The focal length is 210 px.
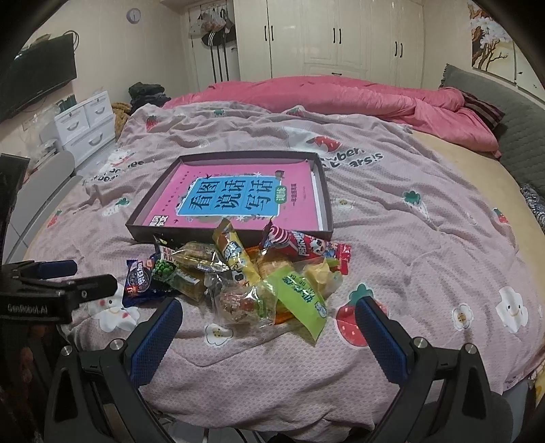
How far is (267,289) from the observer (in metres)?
0.20

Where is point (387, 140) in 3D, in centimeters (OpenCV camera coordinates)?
(32.9, -27.3, 47.1)

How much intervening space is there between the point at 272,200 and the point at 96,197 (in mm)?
443

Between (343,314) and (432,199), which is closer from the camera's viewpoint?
(343,314)

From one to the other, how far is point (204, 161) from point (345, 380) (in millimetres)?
465

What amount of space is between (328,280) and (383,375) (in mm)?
120

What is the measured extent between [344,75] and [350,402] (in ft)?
9.62

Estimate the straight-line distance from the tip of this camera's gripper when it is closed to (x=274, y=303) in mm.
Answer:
64

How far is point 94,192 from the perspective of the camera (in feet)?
1.23

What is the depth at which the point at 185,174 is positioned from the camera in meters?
0.41

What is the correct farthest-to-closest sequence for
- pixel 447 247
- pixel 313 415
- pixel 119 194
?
pixel 119 194 → pixel 447 247 → pixel 313 415

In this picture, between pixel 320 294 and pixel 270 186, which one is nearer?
pixel 320 294

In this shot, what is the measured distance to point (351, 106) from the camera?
67.3 cm

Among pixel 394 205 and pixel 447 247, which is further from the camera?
pixel 394 205

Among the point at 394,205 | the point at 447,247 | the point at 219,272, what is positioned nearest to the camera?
the point at 219,272

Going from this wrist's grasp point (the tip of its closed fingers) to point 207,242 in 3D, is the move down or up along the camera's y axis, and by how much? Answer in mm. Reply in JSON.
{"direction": "up", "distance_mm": 32}

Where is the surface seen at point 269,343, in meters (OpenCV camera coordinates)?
(-0.001, 0.103, 0.187)

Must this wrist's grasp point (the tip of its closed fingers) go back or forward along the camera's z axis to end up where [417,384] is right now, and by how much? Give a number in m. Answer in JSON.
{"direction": "back", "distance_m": 0.087}

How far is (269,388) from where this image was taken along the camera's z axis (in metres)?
0.16

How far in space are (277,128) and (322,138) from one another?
0.12 m

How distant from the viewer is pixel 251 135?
0.52m

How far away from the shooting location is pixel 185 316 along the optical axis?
0.693ft

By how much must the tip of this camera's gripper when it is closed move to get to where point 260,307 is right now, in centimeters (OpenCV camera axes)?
(-1.0, 2.5, 5.2)

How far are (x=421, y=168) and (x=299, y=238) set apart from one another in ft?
1.29

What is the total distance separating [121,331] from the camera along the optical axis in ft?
0.62

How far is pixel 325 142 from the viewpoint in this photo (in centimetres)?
43.4

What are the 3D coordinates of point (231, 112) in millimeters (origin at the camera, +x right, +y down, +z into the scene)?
(-131, -428, 610)
